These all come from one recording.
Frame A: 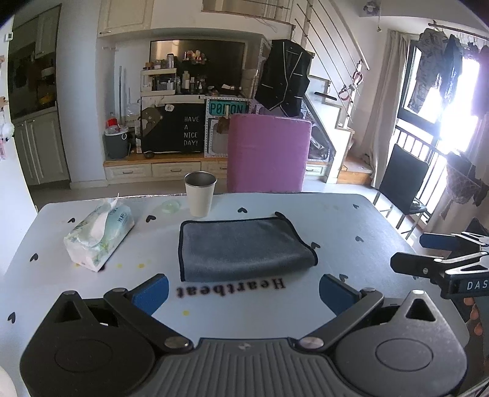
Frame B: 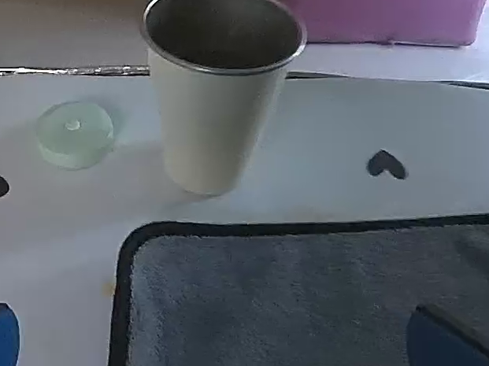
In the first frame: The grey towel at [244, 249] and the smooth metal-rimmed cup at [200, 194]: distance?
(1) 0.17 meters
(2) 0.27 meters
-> 1
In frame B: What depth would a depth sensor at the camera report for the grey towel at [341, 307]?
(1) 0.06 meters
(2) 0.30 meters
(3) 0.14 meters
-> 2
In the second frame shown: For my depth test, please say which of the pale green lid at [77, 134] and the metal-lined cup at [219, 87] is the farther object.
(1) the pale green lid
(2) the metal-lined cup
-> 1
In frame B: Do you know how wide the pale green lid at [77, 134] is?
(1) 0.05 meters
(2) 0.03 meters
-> 1
